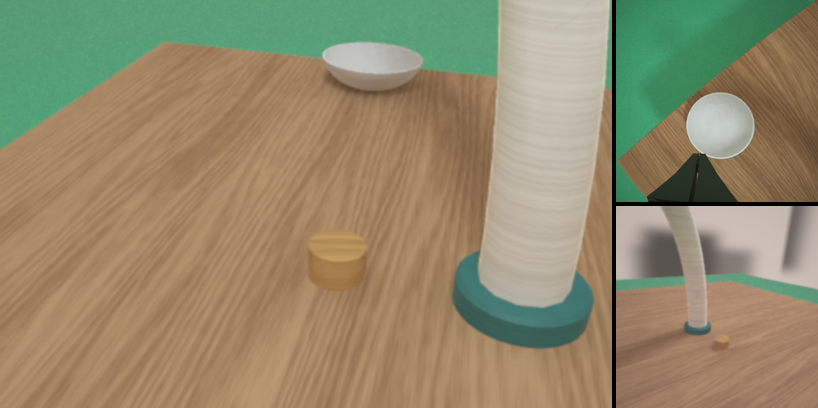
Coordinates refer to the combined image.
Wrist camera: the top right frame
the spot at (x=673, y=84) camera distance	91.2cm
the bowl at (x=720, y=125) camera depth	28.0cm
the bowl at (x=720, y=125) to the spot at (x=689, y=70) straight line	69.0cm
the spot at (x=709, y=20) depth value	87.6cm
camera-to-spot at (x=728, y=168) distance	28.5cm
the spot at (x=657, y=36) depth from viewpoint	91.6cm
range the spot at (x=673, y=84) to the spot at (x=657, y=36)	39.1cm
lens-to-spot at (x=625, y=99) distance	95.6cm
